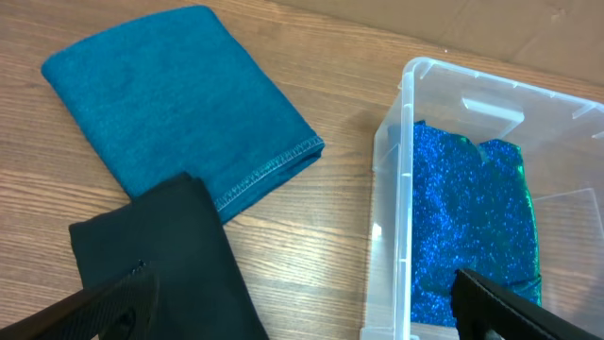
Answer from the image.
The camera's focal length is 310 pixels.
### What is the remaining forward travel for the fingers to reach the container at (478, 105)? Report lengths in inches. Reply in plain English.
Measured along the approach axis, the fingertips are short of the container at (478, 105) by 12.4 in.

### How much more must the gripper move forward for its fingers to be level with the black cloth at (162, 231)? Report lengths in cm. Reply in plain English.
Projected onto the approach axis, the distance from the fingertips to the black cloth at (162, 231) comes to 16.2 cm.

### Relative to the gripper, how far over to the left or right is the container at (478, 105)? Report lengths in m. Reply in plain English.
The off-center distance of the container at (478, 105) from the gripper centerline is 0.224 m right.

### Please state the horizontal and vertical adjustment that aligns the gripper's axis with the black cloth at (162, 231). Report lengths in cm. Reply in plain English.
The in-plane displacement from the gripper axis to the black cloth at (162, 231) amounts to 13.2 cm left and 10.6 cm down.

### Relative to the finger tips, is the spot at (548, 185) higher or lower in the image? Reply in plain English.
The spot at (548, 185) is higher in the image.

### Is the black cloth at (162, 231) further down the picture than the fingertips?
No.

